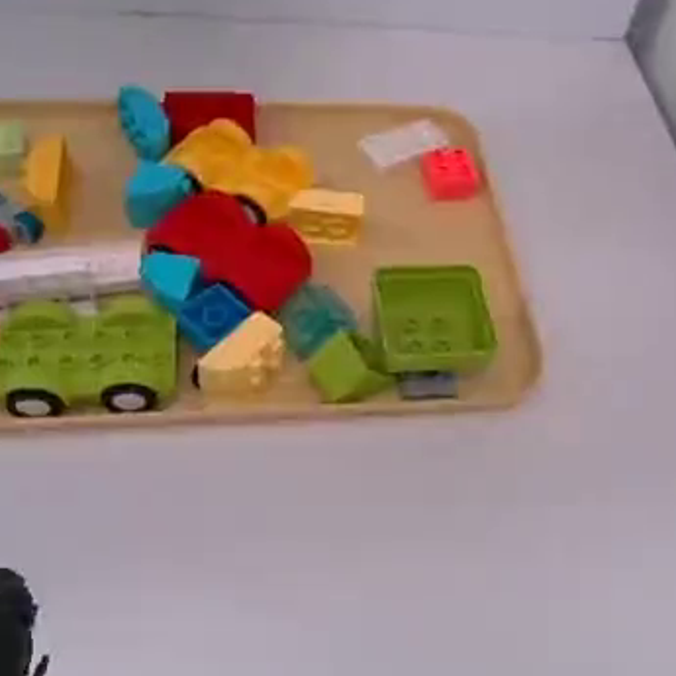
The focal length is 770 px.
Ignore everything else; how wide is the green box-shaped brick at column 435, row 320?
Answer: 6.7 cm
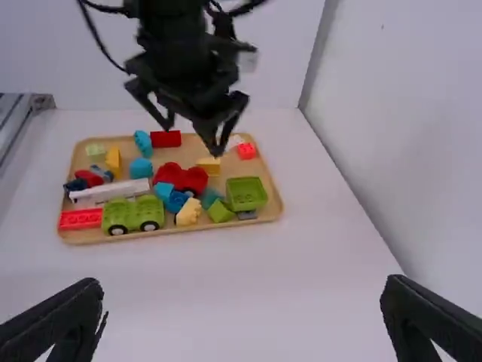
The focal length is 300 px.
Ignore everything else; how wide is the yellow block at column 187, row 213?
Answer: 3.4 cm
